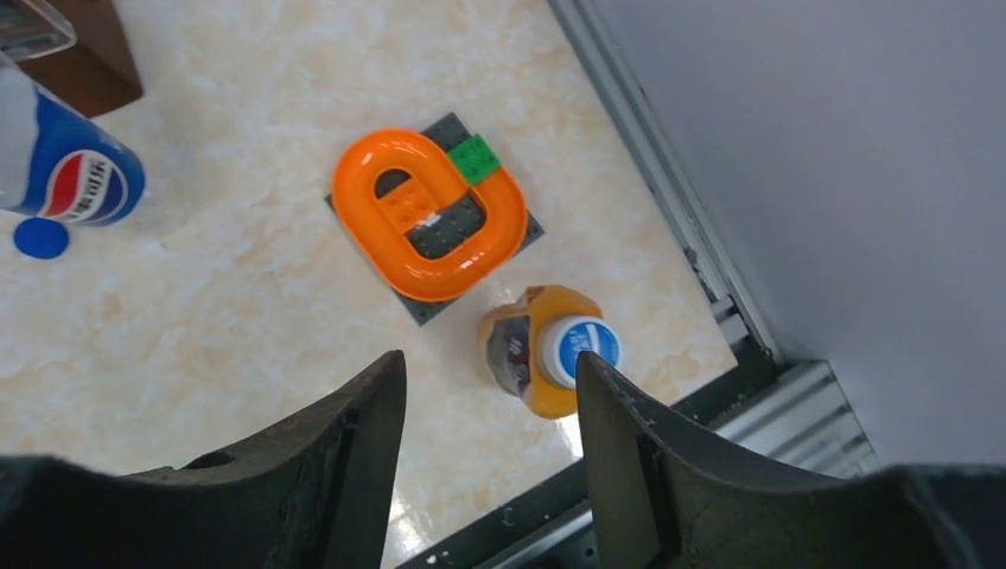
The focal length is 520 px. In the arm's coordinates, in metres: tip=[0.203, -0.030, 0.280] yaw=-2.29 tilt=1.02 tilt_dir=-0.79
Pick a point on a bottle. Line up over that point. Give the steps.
Bottle: pixel (71, 172)
Going straight down, the gripper lands at: (454, 363)
Offset right in the picture ≈ -0.217 m
Offset up in the picture ≈ 0.102 m
Picture right, in the arm's axes = (cos(yaw), sin(yaw)) = (cos(-2.29), sin(-2.29)) = (-0.659, -0.752)
Picture up, in the arm's axes = (-sin(yaw), cos(yaw)) = (0.752, -0.659)
Move = offset right · picture right + offset up · picture up = -0.217 · (-0.659, -0.752) + 0.102 · (0.752, -0.659) = (0.220, 0.096) m
Goal = tip + move = (0.203, -0.030) + (0.220, 0.096) = (0.423, 0.066) m
Length of the move = √(0.220² + 0.096²) = 0.240 m
Lined up already (within 0.02 m)? 0.240 ≥ 0.02, so no
